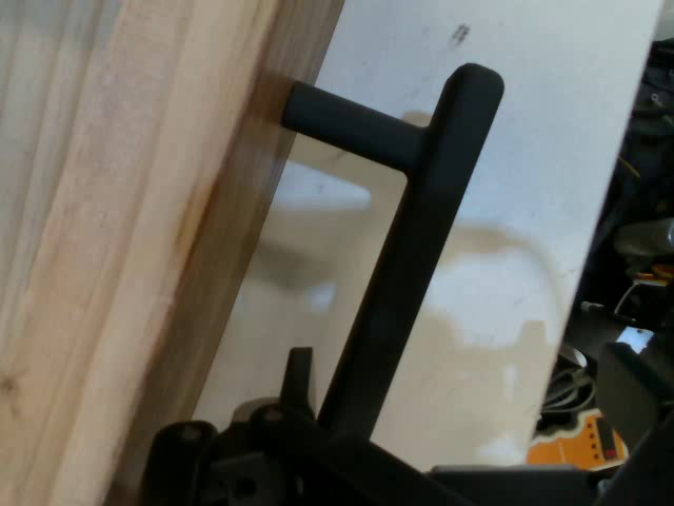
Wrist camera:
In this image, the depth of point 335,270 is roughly 0.24 meters.
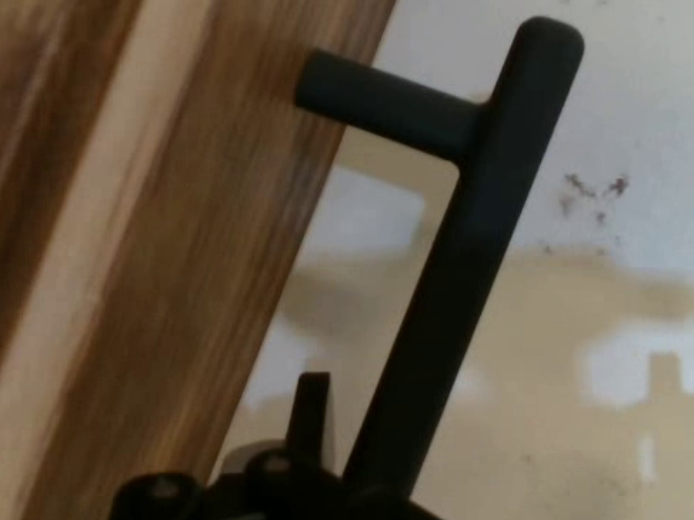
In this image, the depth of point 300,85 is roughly 0.18 meters.
